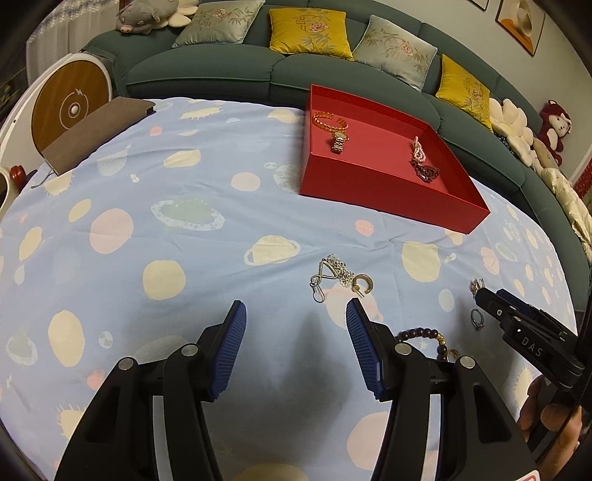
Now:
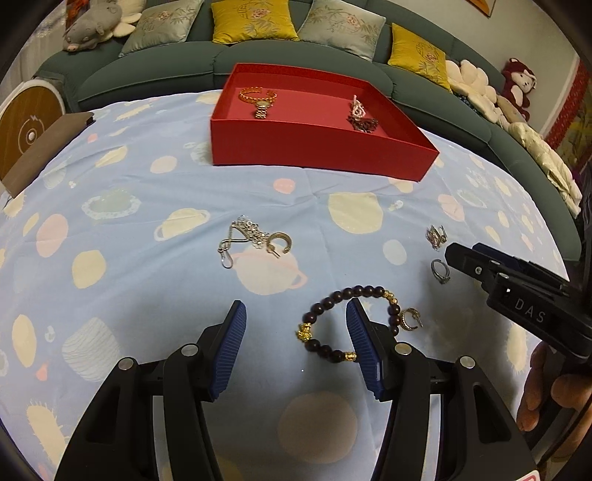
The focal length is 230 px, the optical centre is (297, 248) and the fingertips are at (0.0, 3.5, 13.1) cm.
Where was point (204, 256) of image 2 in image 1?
[295, 288]
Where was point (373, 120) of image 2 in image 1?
[435, 168]
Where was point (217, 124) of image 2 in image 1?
[314, 158]
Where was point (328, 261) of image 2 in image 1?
[398, 304]
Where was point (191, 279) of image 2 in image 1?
[283, 309]
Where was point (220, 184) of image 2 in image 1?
[306, 215]
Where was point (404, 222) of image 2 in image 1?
[455, 274]
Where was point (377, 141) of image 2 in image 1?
[440, 196]
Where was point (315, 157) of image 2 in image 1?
[388, 202]
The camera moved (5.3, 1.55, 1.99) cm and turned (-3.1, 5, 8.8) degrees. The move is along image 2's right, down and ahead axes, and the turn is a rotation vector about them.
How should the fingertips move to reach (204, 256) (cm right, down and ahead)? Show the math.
Match in image 1: (295, 288)
Lens distortion: too large to triangulate
Estimated depth ≈ 15.0 cm
Right of the camera ≈ -6.5 cm
Down from the camera ≈ 0.6 cm
Offset = (right, down, depth) - fingertips = (-6.5, 0.6, 15.0) - (0.0, 3.5, 13.1) = (-6.5, -2.9, 1.9) cm
Would closing now pinch that exact spot? no
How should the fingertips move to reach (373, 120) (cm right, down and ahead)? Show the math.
Match in image 1: (435, 168)
Lens distortion: too large to triangulate
Estimated depth ≈ 26.4 cm
Right of the camera ≈ 10.3 cm
Down from the camera ≈ -17.4 cm
Offset = (right, down, depth) - fingertips = (10.3, -17.4, 26.4) - (0.0, 3.5, 13.1) = (10.3, -20.9, 13.3) cm
Would closing now pinch that exact spot? no
